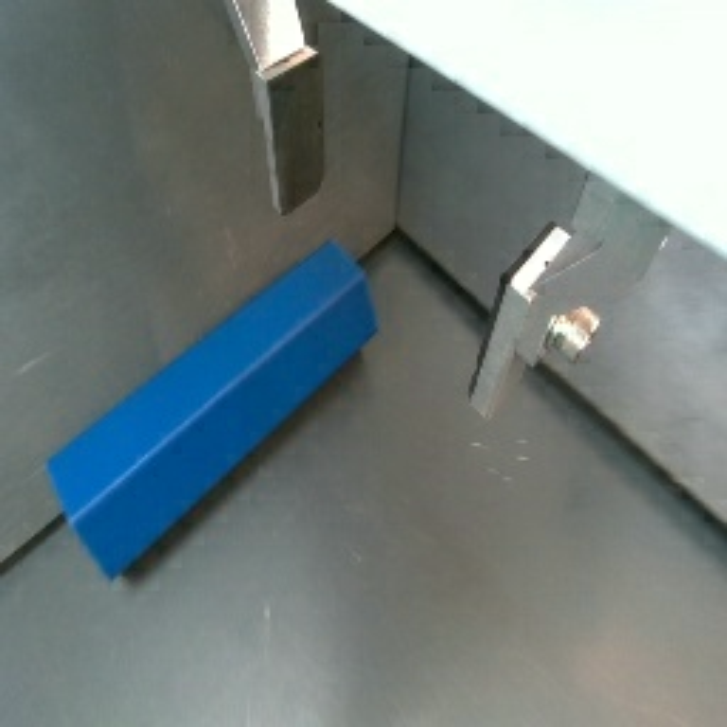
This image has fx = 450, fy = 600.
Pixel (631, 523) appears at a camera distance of 0.217m.
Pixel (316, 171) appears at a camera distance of 0.179m.
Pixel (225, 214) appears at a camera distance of 0.235m.
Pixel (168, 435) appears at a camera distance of 0.181m.
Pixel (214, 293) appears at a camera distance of 0.235m.
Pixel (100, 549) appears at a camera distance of 0.172m.
